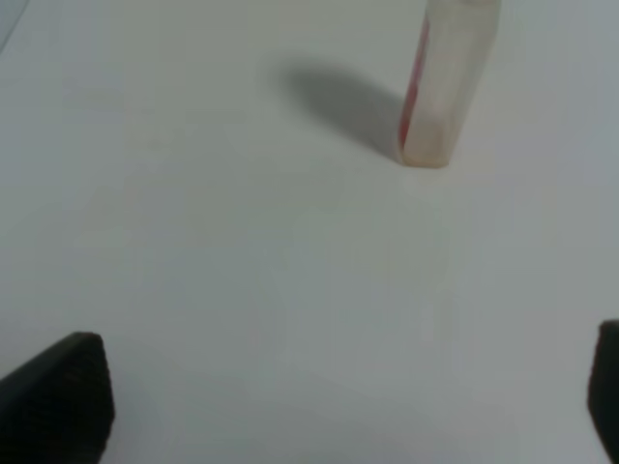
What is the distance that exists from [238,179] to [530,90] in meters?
0.264

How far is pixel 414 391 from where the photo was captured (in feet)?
1.086

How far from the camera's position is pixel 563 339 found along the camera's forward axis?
35.7cm

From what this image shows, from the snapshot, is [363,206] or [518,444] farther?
[363,206]

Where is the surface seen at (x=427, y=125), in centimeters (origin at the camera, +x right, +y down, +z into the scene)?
(8.1, -7.1, 40.3)

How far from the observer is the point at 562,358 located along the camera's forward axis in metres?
0.349

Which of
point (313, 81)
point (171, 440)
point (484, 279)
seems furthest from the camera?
point (313, 81)

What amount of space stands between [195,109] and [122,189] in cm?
9.5

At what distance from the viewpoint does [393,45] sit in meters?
0.530

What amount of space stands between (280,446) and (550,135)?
321 mm

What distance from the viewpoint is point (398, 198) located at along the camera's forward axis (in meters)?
0.421

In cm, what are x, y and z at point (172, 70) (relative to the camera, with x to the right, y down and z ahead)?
(-11.3, -13.2, 49.4)

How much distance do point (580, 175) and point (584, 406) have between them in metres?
0.186

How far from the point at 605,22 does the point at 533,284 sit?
0.334 meters

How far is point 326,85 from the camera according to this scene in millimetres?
493

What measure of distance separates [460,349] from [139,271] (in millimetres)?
202

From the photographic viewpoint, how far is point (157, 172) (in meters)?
0.424

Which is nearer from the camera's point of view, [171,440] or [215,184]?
[171,440]

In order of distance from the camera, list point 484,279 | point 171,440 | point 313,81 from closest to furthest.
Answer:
point 171,440
point 484,279
point 313,81

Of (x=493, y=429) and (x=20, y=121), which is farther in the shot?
(x=20, y=121)

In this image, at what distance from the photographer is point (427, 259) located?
389 mm

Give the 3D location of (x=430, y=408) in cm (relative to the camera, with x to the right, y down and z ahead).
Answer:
(6.7, 9.9, 32.5)

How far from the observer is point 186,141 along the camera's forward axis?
0.445 meters
